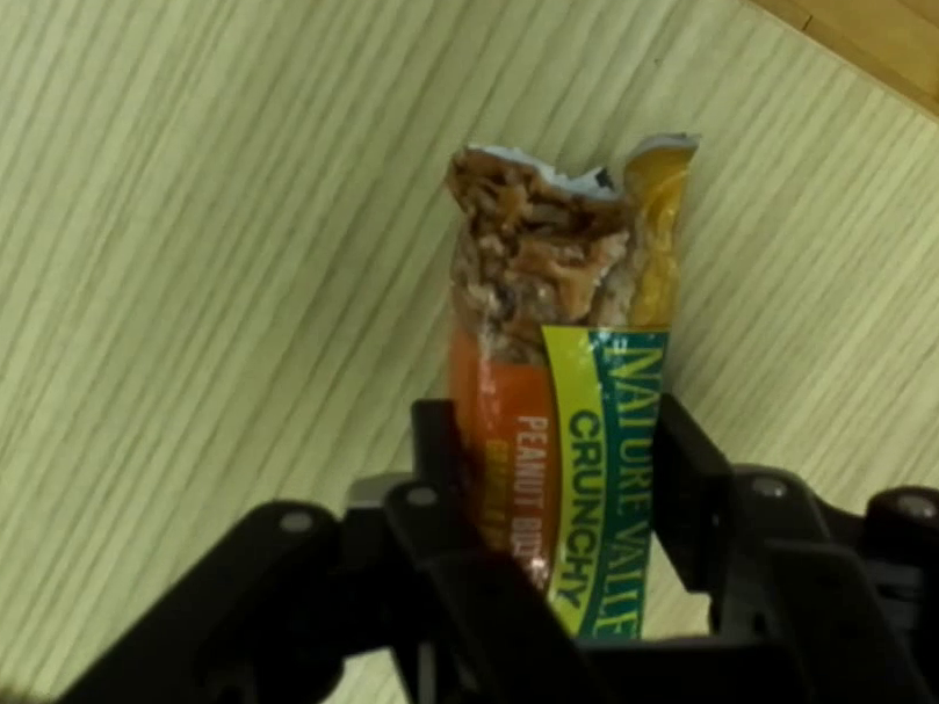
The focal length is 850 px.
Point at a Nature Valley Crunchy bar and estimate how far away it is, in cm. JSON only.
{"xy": [562, 261], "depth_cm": 14.5}
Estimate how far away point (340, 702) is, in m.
0.19
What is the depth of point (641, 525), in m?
0.15
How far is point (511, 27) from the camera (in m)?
0.16
